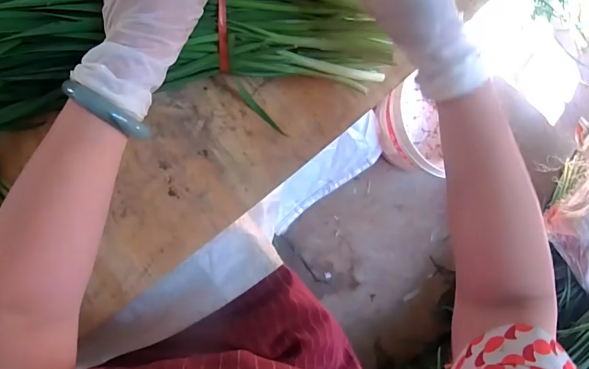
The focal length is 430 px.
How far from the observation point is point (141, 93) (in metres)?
0.247

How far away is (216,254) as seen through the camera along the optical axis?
369 mm

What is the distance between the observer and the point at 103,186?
0.812ft

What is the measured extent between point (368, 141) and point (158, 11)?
0.591m

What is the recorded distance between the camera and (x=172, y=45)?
9.89 inches

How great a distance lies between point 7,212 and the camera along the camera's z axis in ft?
0.696

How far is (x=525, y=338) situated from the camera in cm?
23.2

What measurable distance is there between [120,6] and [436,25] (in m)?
0.200

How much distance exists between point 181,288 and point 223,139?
5.32 inches

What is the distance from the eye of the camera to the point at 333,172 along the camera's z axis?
2.718 feet

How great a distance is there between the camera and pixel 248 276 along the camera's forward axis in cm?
37.5

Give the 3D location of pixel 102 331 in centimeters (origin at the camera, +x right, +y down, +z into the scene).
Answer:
(-16.8, 13.6, 34.0)

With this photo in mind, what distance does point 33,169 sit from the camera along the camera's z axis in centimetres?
21.9

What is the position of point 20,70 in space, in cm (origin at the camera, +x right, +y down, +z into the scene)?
(-21.9, -9.2, 28.3)

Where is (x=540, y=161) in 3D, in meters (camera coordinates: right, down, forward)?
(0.643, -0.046, 0.968)
